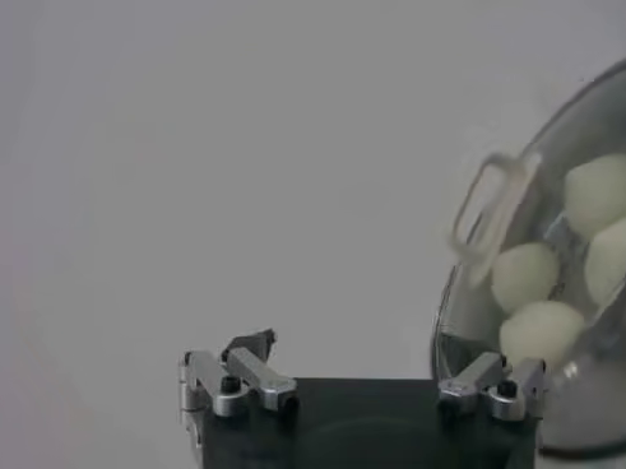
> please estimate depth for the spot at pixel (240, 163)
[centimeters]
Its depth is about 68.3 cm.
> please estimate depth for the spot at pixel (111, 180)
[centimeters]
Its depth is about 69.2 cm.
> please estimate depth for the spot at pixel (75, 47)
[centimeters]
Its depth is about 69.4 cm.
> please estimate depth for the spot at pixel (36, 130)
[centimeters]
Its depth is about 69.6 cm.
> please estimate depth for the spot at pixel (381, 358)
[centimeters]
Its depth is about 64.9 cm.
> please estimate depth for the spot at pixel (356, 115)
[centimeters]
Its depth is about 68.0 cm.
